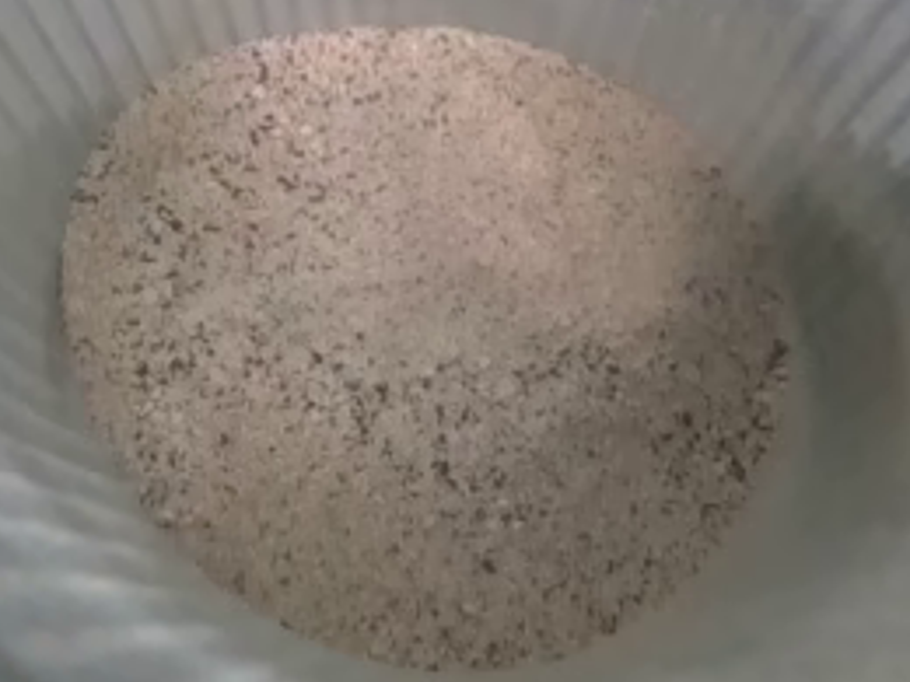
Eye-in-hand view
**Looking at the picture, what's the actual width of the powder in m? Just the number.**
0.08

